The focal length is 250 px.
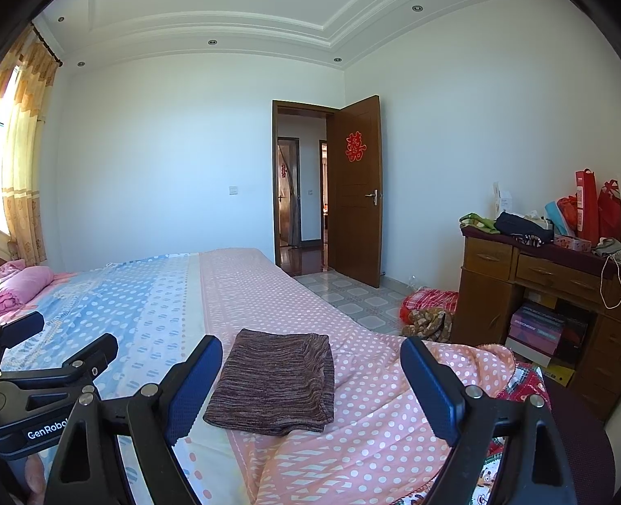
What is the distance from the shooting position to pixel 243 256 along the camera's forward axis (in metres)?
1.435

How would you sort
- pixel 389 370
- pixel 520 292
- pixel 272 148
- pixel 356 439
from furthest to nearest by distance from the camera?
1. pixel 272 148
2. pixel 520 292
3. pixel 389 370
4. pixel 356 439

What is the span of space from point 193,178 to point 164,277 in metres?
1.586

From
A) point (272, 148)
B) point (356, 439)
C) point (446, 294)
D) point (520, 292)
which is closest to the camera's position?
point (356, 439)

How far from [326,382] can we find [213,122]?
263.4cm

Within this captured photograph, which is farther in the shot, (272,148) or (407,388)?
(272,148)

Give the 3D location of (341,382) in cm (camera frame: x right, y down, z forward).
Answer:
(5.8, 24.1, 41.8)

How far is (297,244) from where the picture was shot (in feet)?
15.009

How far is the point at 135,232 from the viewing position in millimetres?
2056

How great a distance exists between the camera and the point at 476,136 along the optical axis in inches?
54.30

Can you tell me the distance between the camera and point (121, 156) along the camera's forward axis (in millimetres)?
1845

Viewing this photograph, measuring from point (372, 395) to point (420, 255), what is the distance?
1934mm

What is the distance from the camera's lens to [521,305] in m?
0.995

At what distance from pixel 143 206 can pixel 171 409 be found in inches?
103.16

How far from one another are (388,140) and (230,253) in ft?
6.040

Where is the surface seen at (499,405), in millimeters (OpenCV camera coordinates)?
(69, 53, 58)

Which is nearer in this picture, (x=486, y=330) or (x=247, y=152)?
(x=486, y=330)

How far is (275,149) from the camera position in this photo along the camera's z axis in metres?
2.570

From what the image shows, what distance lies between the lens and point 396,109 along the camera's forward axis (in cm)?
204.0

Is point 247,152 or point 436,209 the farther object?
point 247,152

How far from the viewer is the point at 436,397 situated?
74mm

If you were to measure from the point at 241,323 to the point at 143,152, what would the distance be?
2.324 metres

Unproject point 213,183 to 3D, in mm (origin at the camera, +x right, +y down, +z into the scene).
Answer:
(-992, -713, 2359)
